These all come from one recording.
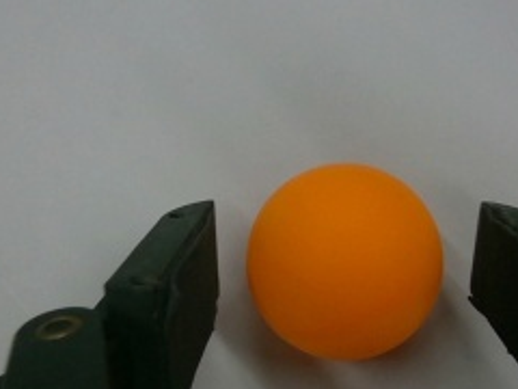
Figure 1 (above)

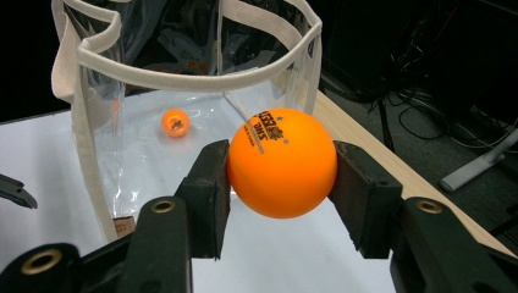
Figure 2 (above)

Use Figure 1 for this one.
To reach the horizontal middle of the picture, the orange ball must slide left.
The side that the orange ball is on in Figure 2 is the left.
